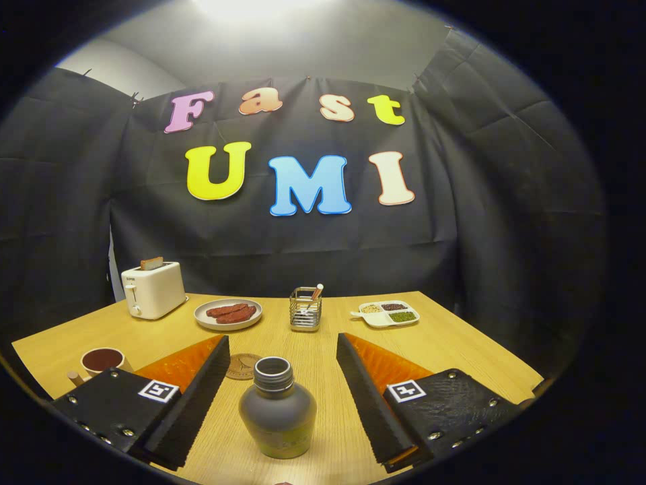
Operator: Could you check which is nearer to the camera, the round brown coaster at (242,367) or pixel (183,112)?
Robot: the round brown coaster at (242,367)
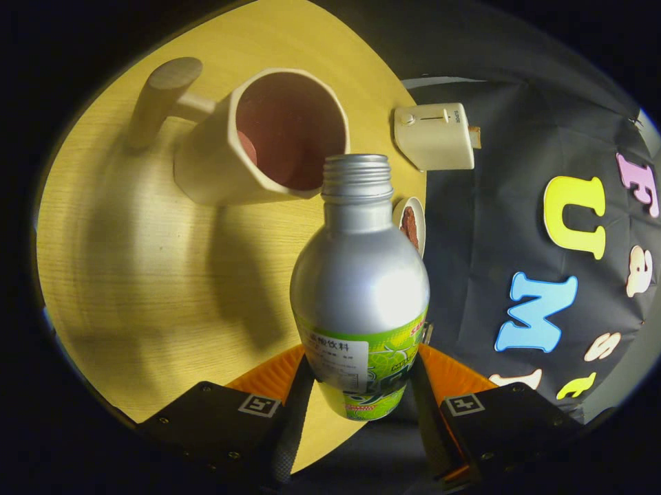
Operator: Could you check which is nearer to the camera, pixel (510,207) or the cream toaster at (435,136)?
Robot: the cream toaster at (435,136)
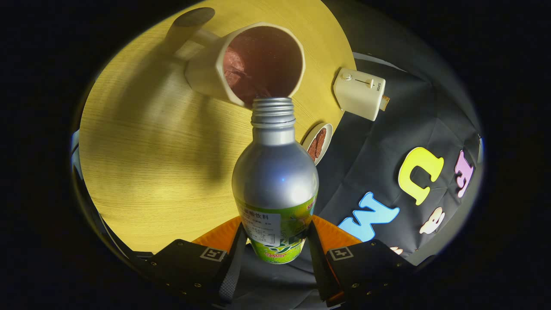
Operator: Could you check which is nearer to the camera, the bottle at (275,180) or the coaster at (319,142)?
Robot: the bottle
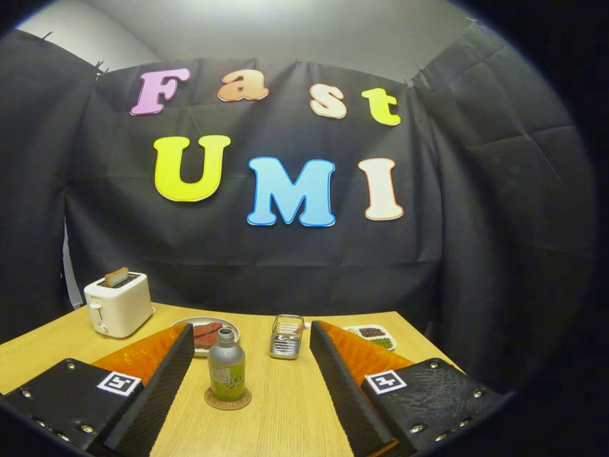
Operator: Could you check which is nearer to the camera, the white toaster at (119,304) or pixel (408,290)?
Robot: the white toaster at (119,304)
